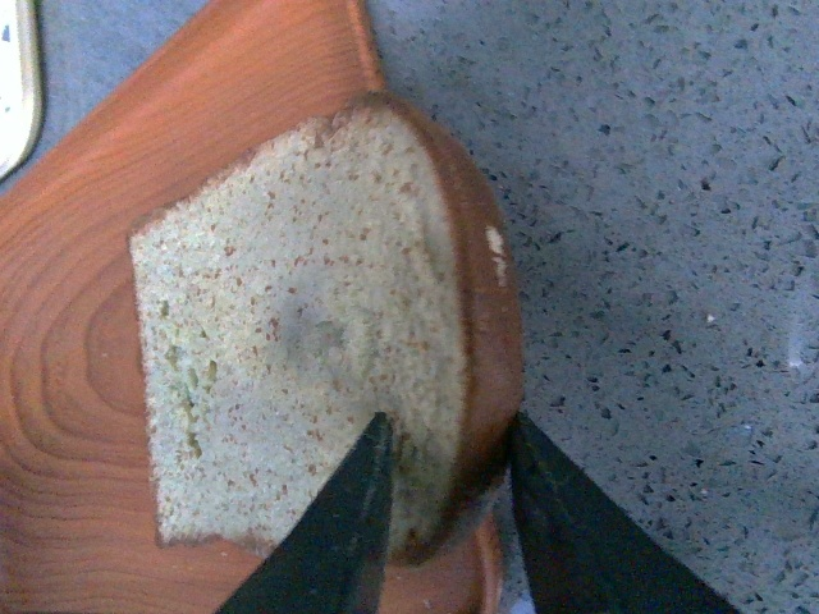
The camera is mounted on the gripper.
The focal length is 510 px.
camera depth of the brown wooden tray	0.232 m.
